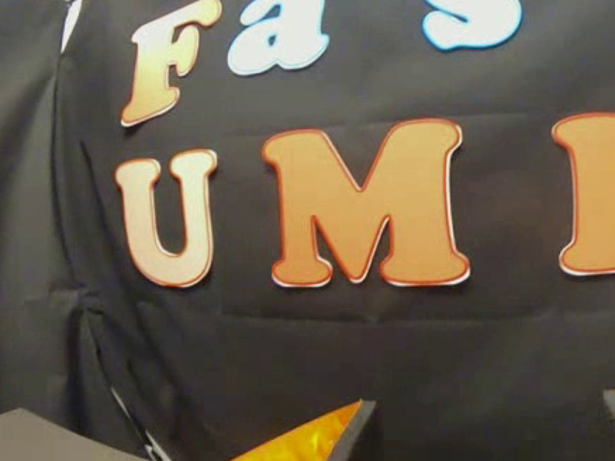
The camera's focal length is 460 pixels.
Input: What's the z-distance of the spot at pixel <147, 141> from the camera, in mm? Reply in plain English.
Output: The z-distance from the camera to the spot at pixel <147, 141> is 1092 millimeters.
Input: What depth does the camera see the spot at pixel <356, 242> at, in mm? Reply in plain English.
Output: The distance between the lens and the spot at pixel <356, 242> is 837 millimeters.
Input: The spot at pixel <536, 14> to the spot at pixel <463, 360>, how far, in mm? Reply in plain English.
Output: The real-world distance between the spot at pixel <536, 14> and the spot at pixel <463, 360> is approximately 772 millimeters.
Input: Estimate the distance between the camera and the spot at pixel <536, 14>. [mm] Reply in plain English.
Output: Judging by eye, the spot at pixel <536, 14> is 718 millimeters from the camera.
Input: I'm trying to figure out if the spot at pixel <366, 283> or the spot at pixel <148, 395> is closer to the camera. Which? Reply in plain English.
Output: Measured from the camera, the closer of the spot at pixel <366, 283> and the spot at pixel <148, 395> is the spot at pixel <366, 283>.
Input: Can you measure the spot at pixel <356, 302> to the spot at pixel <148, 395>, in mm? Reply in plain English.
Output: As the crow flies, the spot at pixel <356, 302> to the spot at pixel <148, 395> is 785 millimeters.
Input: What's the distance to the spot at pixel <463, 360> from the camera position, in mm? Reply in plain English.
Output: Along the camera's viewing axis, the spot at pixel <463, 360> is 760 millimeters out.
